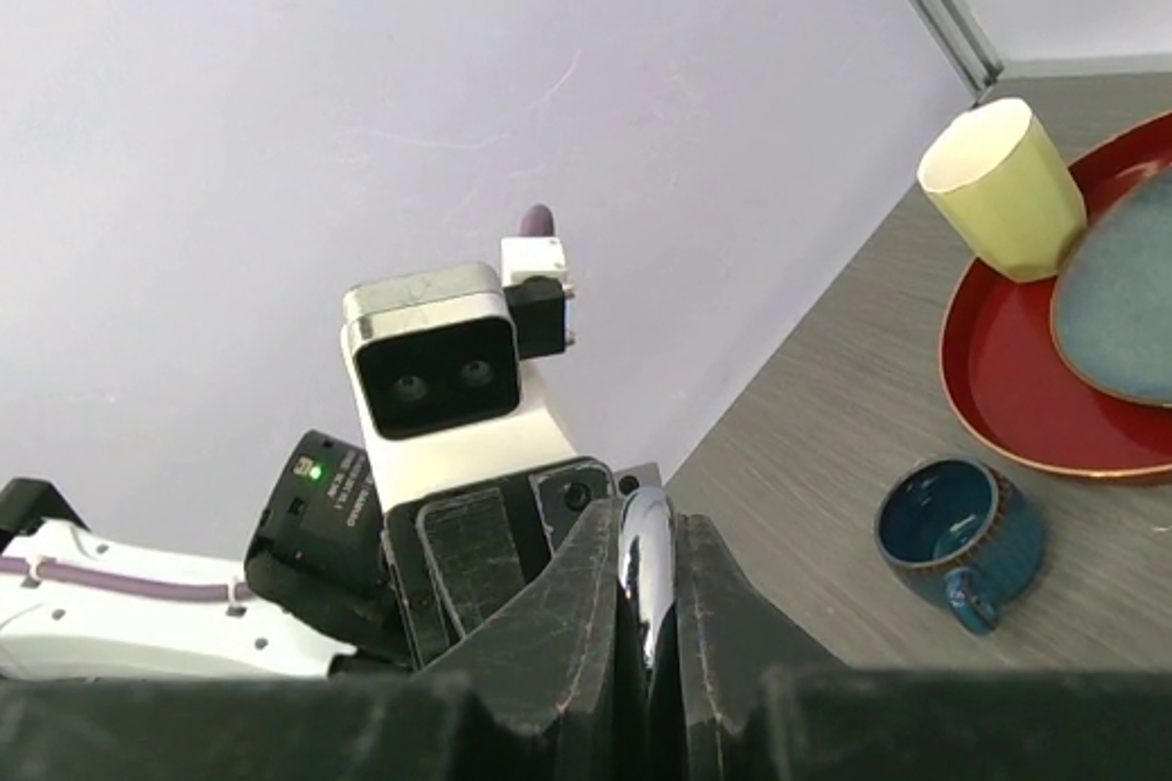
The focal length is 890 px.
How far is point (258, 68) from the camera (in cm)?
66.7
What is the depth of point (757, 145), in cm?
83.9
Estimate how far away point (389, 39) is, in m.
0.69
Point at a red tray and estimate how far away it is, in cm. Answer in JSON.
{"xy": [1010, 384], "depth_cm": 59.8}
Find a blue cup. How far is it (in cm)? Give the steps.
Pixel: (956, 497)
Endpoints: (894, 486), (1028, 586)
Size in the image = √((1028 - 894)² + (586 - 486)²) = 167 px
Real size ≈ 9.4 cm
Depth = focal length · real size / size in the image = 890 · 9.4 / 167 = 50.1 cm
